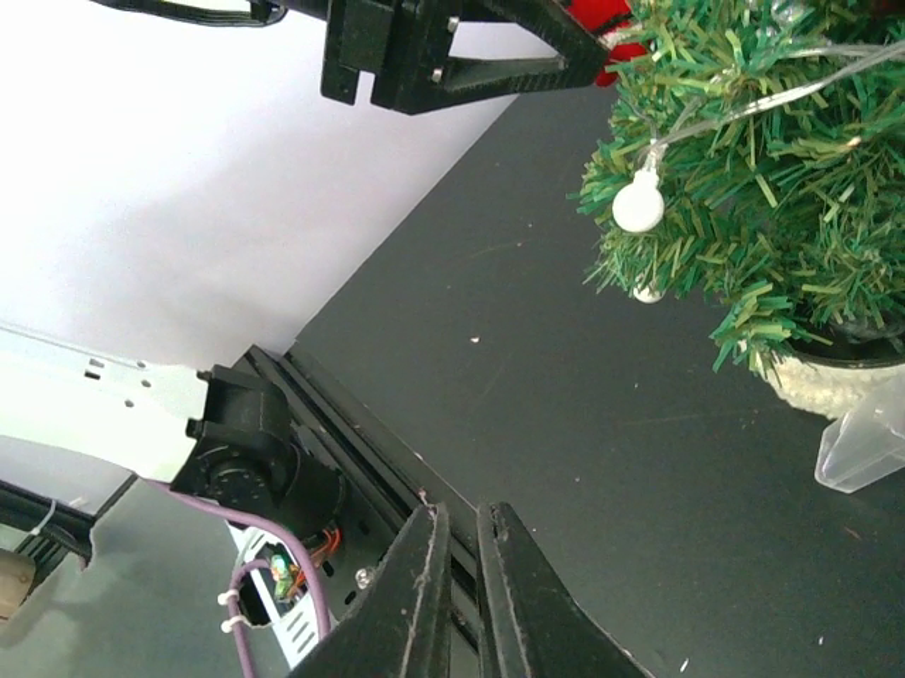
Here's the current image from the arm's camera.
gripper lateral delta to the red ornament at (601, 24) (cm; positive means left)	-5.5
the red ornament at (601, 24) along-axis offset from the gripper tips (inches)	7.1
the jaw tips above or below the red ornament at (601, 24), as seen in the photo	below
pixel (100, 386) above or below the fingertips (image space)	above
